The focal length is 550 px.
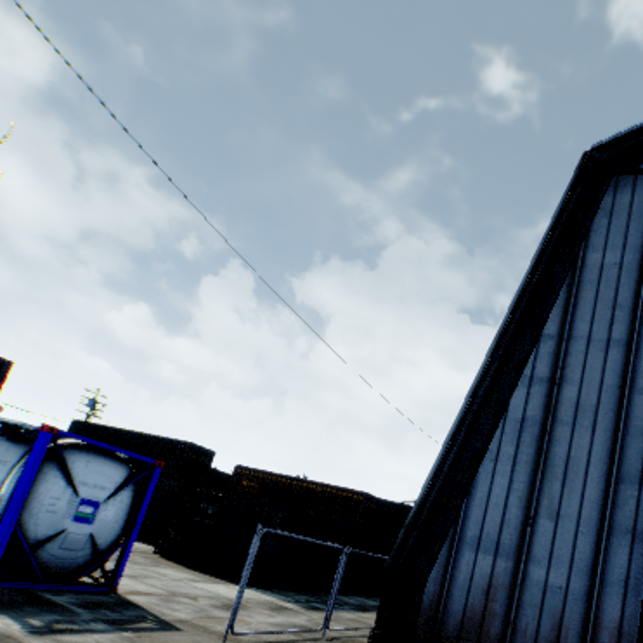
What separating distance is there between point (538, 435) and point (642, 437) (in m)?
1.82

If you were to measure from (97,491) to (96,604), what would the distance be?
2.29 metres

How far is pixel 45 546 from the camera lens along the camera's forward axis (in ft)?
36.7

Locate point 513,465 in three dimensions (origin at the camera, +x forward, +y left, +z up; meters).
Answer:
(9.84, -3.68, -2.74)

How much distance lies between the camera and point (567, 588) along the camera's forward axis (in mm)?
8388

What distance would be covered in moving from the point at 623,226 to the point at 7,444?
1330 cm

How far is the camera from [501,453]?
1007 centimetres

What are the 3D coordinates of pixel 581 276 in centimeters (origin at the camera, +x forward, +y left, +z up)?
(1097, -535, 89)

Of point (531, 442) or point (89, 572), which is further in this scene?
point (89, 572)

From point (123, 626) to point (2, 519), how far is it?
3127mm

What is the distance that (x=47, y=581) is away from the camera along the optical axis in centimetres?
1138

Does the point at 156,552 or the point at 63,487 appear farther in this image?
the point at 156,552

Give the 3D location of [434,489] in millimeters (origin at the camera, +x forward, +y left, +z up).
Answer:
(10251, -2224, -3298)

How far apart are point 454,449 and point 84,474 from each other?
25.0 ft

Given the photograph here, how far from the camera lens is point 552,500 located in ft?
30.2

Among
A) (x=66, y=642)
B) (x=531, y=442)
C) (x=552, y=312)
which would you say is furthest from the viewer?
(x=552, y=312)

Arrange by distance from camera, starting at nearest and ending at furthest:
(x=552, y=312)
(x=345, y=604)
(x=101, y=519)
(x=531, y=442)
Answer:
(x=531, y=442)
(x=552, y=312)
(x=101, y=519)
(x=345, y=604)

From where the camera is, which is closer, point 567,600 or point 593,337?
point 567,600

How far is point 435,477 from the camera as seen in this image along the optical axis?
1016 cm

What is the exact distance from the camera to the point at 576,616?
8127mm

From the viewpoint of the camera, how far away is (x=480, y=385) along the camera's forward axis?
10643mm

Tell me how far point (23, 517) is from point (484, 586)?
28.7ft

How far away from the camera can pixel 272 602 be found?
1638 centimetres
